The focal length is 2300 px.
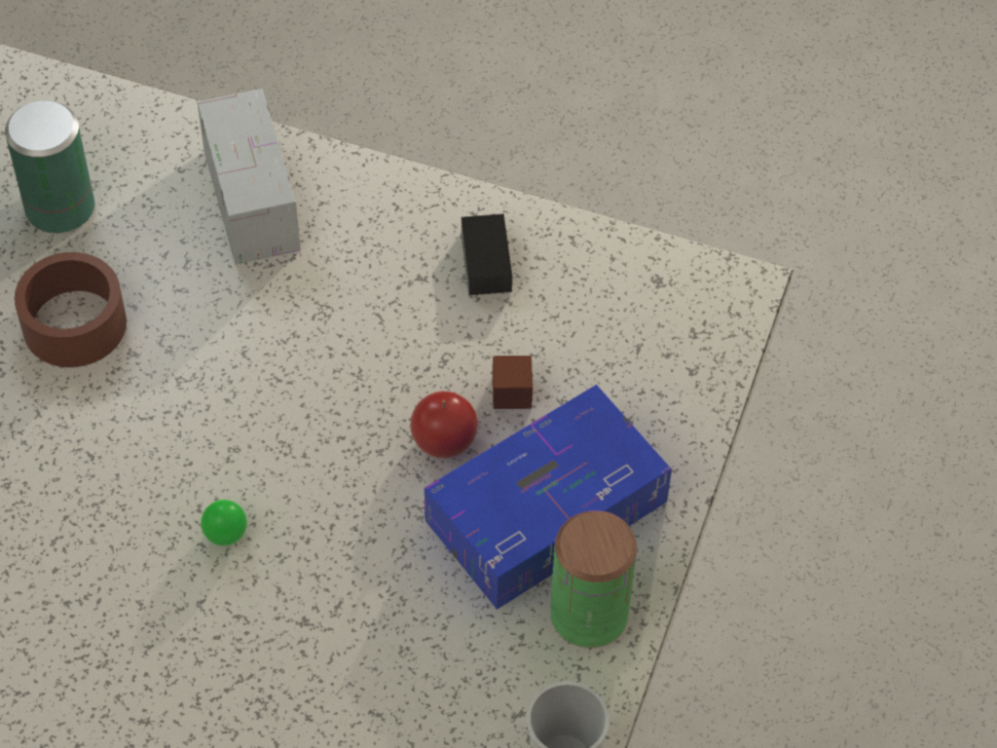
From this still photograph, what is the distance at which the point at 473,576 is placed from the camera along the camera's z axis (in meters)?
1.953

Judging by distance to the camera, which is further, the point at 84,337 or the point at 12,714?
the point at 84,337

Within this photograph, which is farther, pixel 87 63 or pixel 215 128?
pixel 87 63

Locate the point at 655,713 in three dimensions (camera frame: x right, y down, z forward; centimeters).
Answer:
(18.6, 40.1, 271.8)

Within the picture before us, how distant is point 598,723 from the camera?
183.1cm

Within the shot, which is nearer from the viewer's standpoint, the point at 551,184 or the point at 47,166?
the point at 47,166

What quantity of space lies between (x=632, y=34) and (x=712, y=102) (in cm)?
16.8

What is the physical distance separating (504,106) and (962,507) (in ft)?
2.844

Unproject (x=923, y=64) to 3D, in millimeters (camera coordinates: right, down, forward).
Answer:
(609, -443, 3293)

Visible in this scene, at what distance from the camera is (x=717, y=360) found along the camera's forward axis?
2.092m

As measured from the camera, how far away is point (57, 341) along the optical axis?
80.45 inches

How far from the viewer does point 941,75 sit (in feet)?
10.769

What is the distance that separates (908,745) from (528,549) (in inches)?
37.56

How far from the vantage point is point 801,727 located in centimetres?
271.1

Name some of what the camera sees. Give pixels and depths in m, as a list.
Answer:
- can (592, 579): 1.828 m
- ball (223, 522): 1.947 m

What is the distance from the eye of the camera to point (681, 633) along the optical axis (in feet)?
9.114

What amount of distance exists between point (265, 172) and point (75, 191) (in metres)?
0.177

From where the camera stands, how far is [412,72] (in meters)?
3.271
